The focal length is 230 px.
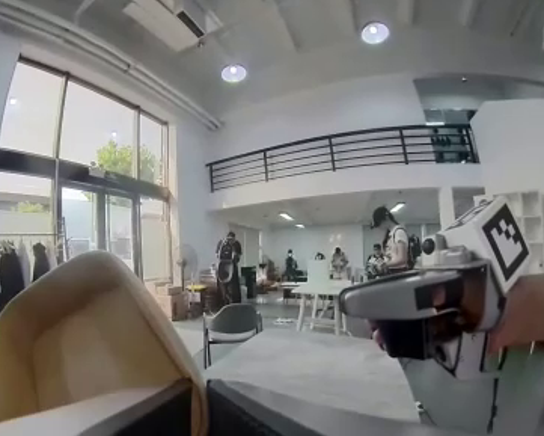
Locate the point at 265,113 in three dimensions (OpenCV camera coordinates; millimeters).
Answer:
(-57, -2579, 5754)

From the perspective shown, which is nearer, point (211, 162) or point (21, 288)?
point (21, 288)

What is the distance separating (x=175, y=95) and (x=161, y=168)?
5.455 feet

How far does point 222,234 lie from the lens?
6286 mm

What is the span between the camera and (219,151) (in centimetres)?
606.3

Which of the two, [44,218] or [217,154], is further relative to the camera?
[217,154]

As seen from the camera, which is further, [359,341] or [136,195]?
[136,195]

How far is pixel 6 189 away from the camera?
1672 millimetres

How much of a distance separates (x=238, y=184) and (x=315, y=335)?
501.4 centimetres

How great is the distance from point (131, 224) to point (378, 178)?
4.982 meters

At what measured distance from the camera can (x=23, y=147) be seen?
6.398ft

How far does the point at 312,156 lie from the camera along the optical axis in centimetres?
530.5

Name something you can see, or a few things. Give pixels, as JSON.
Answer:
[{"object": "container", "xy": [79, 340]}]

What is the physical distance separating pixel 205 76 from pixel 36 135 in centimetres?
431.3

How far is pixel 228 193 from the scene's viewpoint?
5.725 m

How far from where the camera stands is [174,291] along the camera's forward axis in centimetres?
355.4

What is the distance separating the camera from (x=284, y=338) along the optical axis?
3.388ft

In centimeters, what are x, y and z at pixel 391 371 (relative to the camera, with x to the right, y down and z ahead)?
(46.7, 51.0, 71.0)
